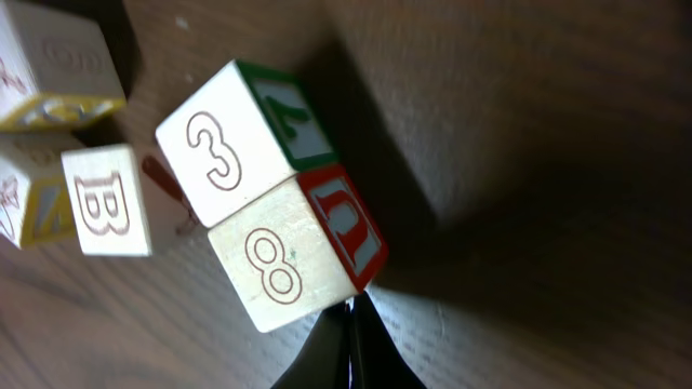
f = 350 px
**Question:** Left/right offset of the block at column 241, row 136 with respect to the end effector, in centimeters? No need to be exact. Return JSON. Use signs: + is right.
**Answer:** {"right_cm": -2}

